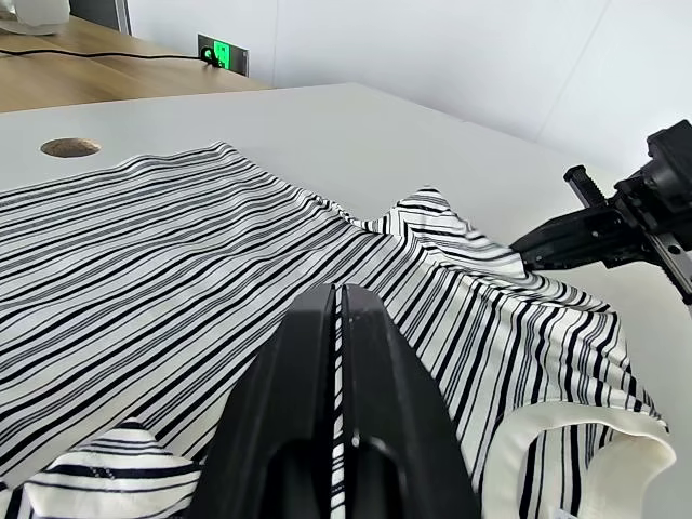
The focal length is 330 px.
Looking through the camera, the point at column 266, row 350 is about 67 millimetres away.
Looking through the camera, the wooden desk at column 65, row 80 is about 451 millimetres away.
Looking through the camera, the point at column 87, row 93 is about 429 millimetres away.
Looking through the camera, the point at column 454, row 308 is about 250 millimetres away.
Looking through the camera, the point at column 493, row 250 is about 259 millimetres away.
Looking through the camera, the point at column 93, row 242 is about 223 millimetres away.
